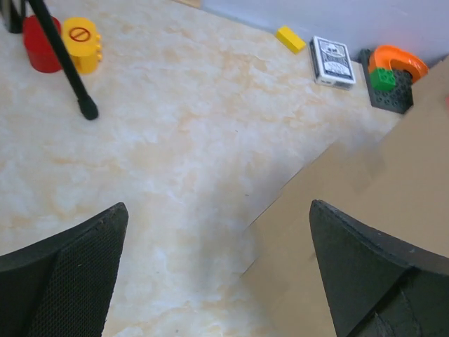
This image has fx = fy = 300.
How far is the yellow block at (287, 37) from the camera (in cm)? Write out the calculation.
Actual span ~ 5.1 cm
Opposite edges: (278, 29), (301, 49)
Span in the image = sqrt((301 - 278)**2 + (49 - 29)**2) = 30 px
Distance = focal length * actual span / span in the image = 300 * 5.1 / 30 = 51.0 cm
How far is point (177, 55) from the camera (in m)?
0.434
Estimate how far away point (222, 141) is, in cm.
39.3
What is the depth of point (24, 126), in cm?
32.9
